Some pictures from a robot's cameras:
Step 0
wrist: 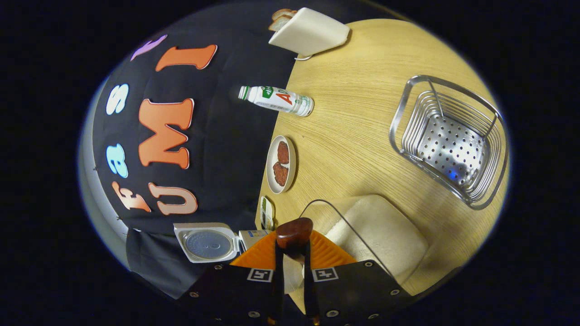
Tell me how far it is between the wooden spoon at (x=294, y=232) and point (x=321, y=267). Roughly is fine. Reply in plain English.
Just about 4 centimetres.
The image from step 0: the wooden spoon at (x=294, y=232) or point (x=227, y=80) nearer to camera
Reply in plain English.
The wooden spoon at (x=294, y=232), by the look of it.
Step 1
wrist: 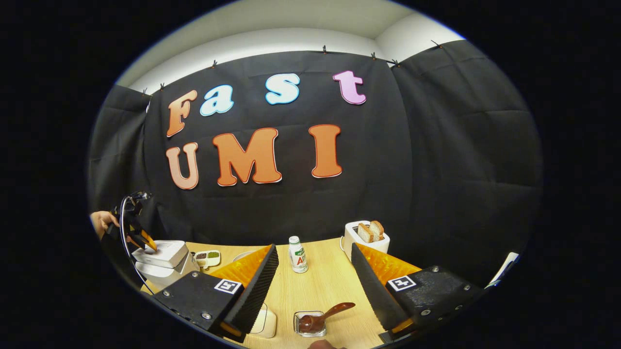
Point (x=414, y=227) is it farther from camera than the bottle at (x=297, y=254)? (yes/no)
yes
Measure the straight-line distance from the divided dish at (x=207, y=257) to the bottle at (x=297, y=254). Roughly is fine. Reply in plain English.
My estimate is 51 centimetres.
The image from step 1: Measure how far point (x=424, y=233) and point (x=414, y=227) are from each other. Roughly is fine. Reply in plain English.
Roughly 9 centimetres.
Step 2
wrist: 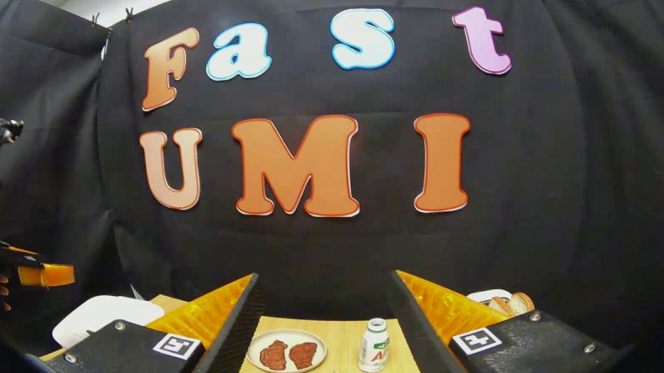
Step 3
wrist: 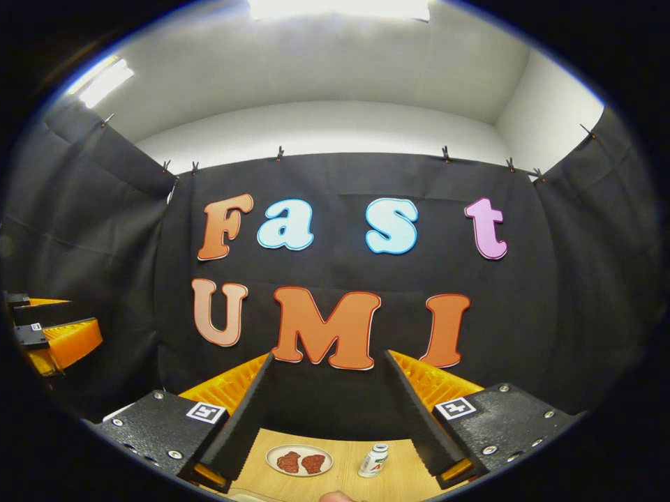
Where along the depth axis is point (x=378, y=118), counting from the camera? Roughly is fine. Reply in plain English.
Somewhere near 154 centimetres.
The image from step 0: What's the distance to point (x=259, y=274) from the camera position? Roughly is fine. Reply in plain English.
Roughly 6 centimetres.
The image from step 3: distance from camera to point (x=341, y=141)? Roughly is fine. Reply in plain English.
I'd estimate 147 centimetres.
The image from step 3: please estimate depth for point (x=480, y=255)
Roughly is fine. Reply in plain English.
It's about 69 centimetres away.
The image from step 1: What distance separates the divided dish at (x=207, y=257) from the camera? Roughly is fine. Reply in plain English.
56 centimetres from the camera.
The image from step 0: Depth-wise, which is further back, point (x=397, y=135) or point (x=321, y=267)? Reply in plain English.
Point (x=397, y=135) is further away.
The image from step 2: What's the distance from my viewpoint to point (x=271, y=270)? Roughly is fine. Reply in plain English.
Roughly 79 centimetres.
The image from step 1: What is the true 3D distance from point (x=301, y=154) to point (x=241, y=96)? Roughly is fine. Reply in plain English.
Estimated: 50 centimetres.
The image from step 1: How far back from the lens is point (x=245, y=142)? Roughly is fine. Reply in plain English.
72 centimetres or so.
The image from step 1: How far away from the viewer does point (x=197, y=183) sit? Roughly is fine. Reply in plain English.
Point (x=197, y=183) sits about 71 centimetres away.
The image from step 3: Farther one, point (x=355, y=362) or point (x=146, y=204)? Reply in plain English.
Point (x=146, y=204).
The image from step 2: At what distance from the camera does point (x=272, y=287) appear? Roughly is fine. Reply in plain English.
Looks like 80 centimetres.
